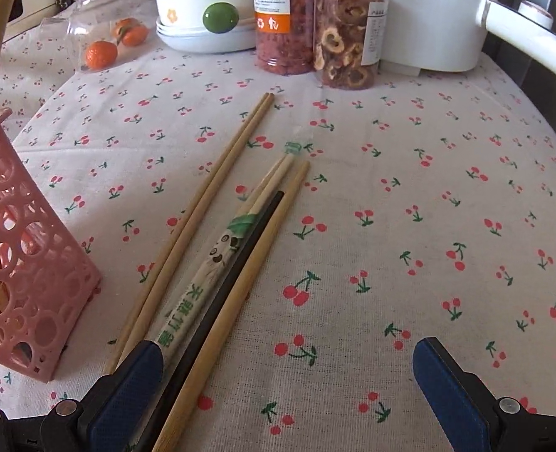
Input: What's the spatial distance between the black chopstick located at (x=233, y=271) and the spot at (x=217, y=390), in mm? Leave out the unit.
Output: 54
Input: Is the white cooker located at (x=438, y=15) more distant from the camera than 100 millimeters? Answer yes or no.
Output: Yes.
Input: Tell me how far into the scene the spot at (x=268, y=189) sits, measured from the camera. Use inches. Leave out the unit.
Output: 6.6
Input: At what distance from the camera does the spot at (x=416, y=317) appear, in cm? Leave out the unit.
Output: 12.5
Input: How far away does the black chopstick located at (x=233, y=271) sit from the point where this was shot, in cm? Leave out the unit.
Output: 13.9
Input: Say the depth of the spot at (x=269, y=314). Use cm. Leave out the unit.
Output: 13.0
